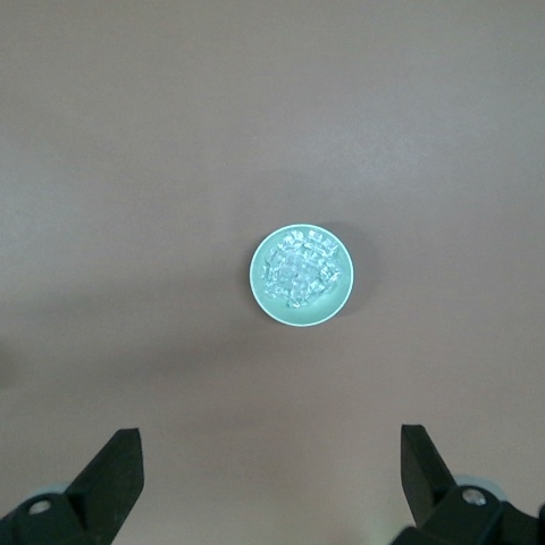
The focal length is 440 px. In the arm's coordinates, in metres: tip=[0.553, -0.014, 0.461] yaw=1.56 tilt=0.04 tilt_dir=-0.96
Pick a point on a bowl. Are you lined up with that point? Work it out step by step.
Bowl: at (259, 277)
Where the gripper would land: (301, 273)
Offset right in the picture ≈ -0.056 m
Offset up in the picture ≈ -0.004 m
Picture right, in the arm's axes = (cos(yaw), sin(yaw)) = (cos(1.56), sin(1.56)) = (0.011, 1.000)
Picture up, in the arm's axes = (-sin(yaw), cos(yaw)) = (-1.000, 0.011)
Move = offset right × picture right + offset up × picture up = -0.056 × (0.011, 1.000) + (-0.004) × (-1.000, 0.011) = (0.003, -0.056) m
Target = tip + move = (0.553, -0.014) + (0.003, -0.056) = (0.556, -0.070) m
Distance to move = √(0.003² + (-0.056)²) = 0.056 m
Lined up (within 0.02 m)? 0.056 ≥ 0.02, so no
